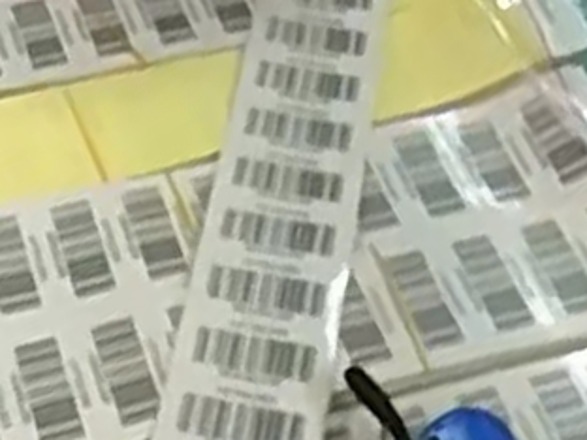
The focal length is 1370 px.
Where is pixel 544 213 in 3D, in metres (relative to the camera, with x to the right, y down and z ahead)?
(0.087, -0.002, 0.486)

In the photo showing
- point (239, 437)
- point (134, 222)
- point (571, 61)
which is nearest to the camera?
point (239, 437)

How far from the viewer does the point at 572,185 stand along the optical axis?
19.38 inches

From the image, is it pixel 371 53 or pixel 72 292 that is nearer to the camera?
pixel 72 292

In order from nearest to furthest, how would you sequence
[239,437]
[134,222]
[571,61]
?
[239,437] → [134,222] → [571,61]

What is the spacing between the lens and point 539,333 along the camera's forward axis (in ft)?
1.50

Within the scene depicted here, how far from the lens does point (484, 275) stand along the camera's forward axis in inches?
18.35

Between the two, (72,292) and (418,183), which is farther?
(418,183)

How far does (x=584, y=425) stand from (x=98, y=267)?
165mm

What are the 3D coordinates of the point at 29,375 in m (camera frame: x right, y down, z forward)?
(-0.083, 0.049, 0.425)

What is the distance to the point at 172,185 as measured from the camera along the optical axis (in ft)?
1.57

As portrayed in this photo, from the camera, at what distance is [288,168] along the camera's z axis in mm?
486

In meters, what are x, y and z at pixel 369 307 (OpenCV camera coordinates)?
(0.025, 0.029, 0.452)

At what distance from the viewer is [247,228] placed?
0.47 m

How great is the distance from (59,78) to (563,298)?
20.0 centimetres

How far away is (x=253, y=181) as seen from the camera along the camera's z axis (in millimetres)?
482

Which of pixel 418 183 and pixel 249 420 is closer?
pixel 249 420

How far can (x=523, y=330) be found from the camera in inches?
17.99

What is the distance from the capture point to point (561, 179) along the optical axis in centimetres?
49.6

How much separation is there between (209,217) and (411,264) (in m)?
0.07

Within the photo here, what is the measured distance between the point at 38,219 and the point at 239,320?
7.9cm

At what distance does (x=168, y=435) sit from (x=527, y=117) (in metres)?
0.19
